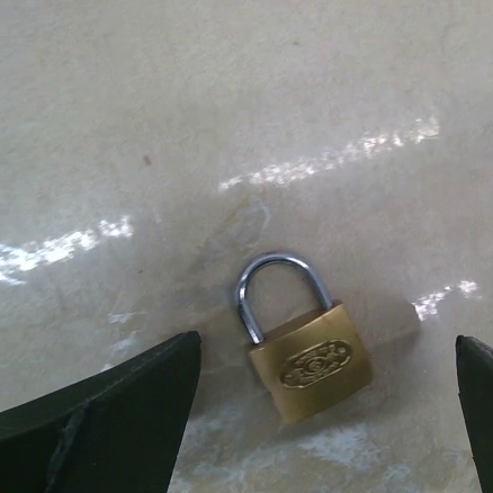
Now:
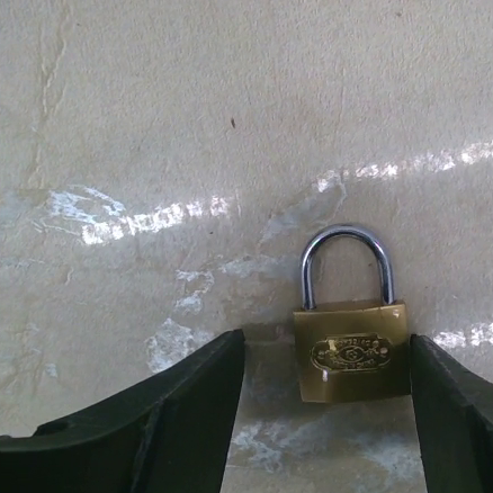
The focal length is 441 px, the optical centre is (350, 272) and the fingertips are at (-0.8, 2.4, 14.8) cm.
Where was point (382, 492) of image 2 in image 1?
[344, 487]
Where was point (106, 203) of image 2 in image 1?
[17, 257]
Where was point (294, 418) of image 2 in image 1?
[252, 436]
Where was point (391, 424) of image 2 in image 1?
[343, 421]
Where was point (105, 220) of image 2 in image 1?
[19, 274]
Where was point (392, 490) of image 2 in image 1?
[353, 483]
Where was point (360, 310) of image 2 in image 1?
[307, 324]
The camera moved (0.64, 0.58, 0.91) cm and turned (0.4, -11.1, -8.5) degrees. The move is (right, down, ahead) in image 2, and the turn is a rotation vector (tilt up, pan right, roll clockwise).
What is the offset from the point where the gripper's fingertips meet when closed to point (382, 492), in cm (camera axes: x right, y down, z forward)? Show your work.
In image 1: (344, 487)
Lens distortion: small
Corrected for the turn = (344, 487) rotated by (-0.4, 11.1, 8.5) degrees = (397, 496)
Disparity in x = 397 - 382 = 15 px
Pixels from centre = 397 - 350 = 47 px
Depth = (focal length * move right - pixels from centre * move ahead) / disparity = (441 * 0.64 - 47 * 0.91) / 15 = (282.24 - 42.77) / 15 = 239.47 / 15 = 16.0 cm
Right of the camera = (x - centre x) * depth / focal length = (382 - 350) * 16.0 / 441 = 1.2 cm
Down from the camera = (y - centre y) * depth / focal length = (492 - 272) * 16.0 / 441 = 8.0 cm
From the fingertips = (right, down, depth) - fingertips = (1.2, 8.0, 16.0) - (-0.8, 2.4, 14.8) = (2.0, 5.6, 1.2) cm
If I closed now, would that point be between the fingertips? no
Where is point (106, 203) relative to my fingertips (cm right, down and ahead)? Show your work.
In image 1: (17, 257)
Lens distortion: small
Corrected for the turn = (17, 257) rotated by (-0.4, 11.1, 8.5) degrees = (140, 224)
Disparity in x = 140 - 106 = 34 px
Pixels from centre = 140 - 350 = -210 px
Depth = (focal length * move right - pixels from centre * move ahead) / disparity = (441 * 0.64 - (-210) * 0.91) / 34 = (282.24 - (-191.1)) / 34 = 473.34 / 34 = 13.9 cm
Right of the camera = (x - centre x) * depth / focal length = (106 - 350) * 13.9 / 441 = -7.7 cm
Down from the camera = (y - centre y) * depth / focal length = (203 - 272) * 13.9 / 441 = -2.2 cm
From the fingertips = (right, down, depth) - fingertips = (-7.7, -2.2, 13.9) - (-0.8, 2.4, 14.8) = (-6.9, -4.6, -0.9) cm
If I closed now, would that point be between the fingertips? no
